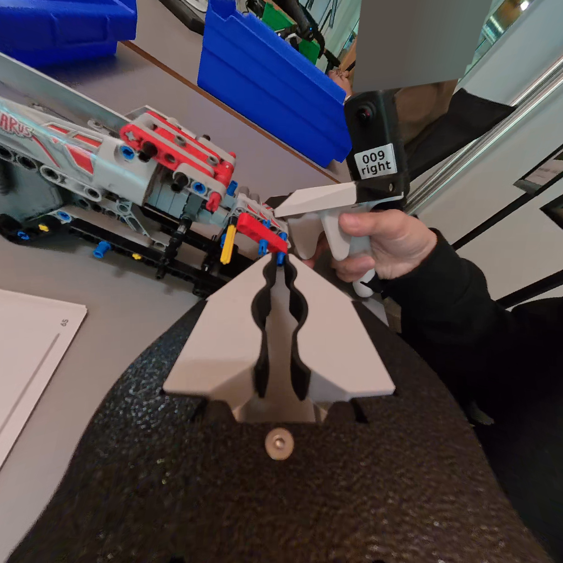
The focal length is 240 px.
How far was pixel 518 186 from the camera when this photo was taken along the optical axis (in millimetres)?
693

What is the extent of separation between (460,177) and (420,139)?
289.9 centimetres

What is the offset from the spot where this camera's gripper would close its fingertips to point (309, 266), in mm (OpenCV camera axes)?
(28, -1, 79)

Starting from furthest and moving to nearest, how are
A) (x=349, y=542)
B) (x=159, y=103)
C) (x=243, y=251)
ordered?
(x=159, y=103) → (x=243, y=251) → (x=349, y=542)

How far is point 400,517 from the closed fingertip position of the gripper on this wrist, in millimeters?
126

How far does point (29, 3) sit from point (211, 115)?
195 mm

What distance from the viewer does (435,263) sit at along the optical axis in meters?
0.23

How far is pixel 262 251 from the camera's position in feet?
0.48

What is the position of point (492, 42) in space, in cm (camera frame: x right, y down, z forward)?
(278.4, -314.7, 311.7)

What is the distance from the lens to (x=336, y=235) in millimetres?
187

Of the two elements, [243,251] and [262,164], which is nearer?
[243,251]

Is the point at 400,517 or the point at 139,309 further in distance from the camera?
the point at 139,309

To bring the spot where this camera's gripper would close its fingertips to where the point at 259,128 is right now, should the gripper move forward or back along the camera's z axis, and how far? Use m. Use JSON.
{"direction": "forward", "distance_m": 0.271}

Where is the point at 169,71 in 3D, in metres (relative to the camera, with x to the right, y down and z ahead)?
(-0.174, -0.325, 0.365)

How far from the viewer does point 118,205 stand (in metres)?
0.12

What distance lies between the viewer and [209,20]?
0.33 m

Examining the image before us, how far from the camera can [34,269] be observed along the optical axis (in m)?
0.13

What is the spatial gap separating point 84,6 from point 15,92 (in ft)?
0.76

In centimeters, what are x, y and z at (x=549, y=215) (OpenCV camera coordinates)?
(53.2, -13.1, 46.9)

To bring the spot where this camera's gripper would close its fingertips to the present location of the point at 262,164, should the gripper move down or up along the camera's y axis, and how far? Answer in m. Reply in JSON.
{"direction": "up", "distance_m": 0.160}

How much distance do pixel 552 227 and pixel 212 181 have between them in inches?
111.36

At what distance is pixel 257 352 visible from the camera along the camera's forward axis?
7.5 cm

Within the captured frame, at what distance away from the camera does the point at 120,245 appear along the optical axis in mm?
134

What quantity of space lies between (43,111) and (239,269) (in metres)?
0.12

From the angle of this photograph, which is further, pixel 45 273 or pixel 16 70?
pixel 45 273

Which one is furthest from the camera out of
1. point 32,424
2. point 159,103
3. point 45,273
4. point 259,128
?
point 259,128

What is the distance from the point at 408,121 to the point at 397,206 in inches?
27.39
